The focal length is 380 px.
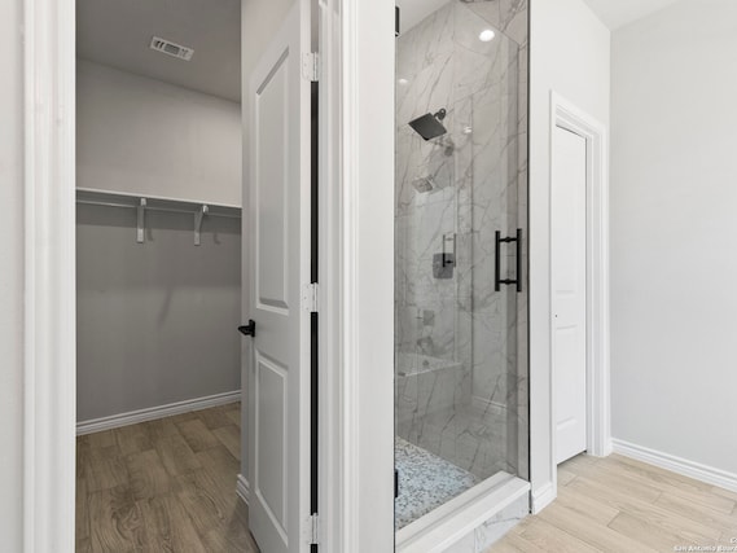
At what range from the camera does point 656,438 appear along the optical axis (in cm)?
236

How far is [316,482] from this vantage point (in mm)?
1255

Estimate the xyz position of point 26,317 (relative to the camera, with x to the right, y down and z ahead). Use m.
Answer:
(-0.63, 0.08, 0.69)

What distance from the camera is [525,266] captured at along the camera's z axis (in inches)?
76.8

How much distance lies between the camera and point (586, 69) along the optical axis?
2.35 meters

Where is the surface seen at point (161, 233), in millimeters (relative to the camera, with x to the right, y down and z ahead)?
(-1730, -356, 3150)

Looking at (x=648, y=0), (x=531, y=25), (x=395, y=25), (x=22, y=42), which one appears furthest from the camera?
(x=648, y=0)

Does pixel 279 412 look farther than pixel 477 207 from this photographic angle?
No

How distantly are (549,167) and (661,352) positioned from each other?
141cm

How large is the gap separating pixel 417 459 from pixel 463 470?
259 mm

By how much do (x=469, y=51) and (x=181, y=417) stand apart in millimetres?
3426

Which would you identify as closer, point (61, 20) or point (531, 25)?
point (61, 20)

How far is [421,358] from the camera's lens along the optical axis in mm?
2326

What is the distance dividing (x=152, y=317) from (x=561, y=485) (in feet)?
10.4

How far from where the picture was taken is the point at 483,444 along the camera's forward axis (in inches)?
83.1

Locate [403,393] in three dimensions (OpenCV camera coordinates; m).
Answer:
(0.20, 0.66, 2.12)

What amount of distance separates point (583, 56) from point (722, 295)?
5.38ft

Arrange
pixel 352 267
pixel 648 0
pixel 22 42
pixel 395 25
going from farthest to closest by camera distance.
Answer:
pixel 648 0 > pixel 395 25 > pixel 352 267 > pixel 22 42

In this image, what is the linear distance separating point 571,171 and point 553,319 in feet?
3.39

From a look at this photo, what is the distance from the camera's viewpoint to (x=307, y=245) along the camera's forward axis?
127 cm

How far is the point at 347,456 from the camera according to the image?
1153 mm

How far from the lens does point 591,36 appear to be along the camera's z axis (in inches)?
94.8

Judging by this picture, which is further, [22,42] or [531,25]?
[531,25]
